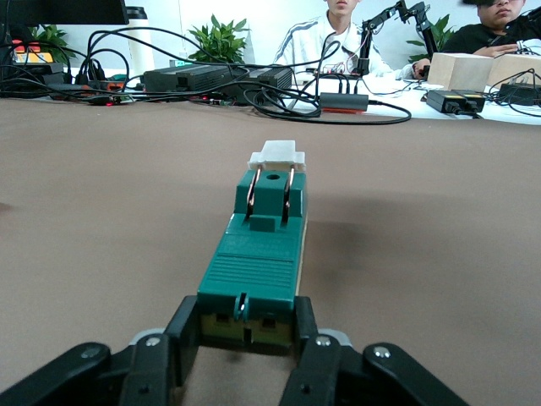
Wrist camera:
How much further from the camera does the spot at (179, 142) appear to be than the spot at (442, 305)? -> approx. 0.257 metres
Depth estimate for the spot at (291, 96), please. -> approx. 0.596 metres
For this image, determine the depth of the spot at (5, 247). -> approx. 0.221 metres
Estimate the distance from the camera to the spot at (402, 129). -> approx. 0.506 metres
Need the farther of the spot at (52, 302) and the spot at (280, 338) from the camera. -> the spot at (52, 302)
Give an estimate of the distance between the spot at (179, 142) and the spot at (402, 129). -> approx. 0.335 metres
